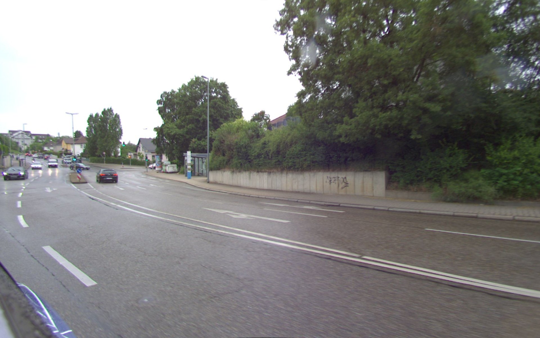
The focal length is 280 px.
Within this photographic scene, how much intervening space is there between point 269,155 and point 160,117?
150 ft

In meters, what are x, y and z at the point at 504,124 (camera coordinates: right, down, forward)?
(9.65, -1.70, 11.34)

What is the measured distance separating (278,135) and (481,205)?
13046mm

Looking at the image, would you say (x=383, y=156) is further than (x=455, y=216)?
Yes

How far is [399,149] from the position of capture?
1357 centimetres

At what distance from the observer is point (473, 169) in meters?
11.1

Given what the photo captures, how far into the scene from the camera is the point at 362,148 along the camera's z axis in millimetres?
14498

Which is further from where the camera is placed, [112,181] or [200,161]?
[200,161]

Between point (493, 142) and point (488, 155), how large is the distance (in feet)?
4.91

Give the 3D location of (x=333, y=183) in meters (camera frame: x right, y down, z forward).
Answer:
(3.72, 0.84, 15.39)

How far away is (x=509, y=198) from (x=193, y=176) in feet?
118

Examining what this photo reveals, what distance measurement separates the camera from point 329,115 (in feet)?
51.1

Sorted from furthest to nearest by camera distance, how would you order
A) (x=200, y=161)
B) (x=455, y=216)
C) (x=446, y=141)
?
(x=200, y=161)
(x=446, y=141)
(x=455, y=216)

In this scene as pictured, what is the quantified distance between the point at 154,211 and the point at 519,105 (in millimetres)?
13867

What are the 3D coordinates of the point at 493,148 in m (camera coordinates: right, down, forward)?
(9.45, -0.78, 11.66)

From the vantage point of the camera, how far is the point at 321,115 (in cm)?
1601

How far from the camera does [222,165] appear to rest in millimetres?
26231

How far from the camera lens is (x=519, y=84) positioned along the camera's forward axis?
36.1 feet

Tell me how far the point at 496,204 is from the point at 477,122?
190 inches

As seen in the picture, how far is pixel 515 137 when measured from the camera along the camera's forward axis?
999cm

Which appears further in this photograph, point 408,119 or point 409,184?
point 409,184

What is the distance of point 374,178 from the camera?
1369cm

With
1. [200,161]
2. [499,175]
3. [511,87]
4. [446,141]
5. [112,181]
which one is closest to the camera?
[499,175]
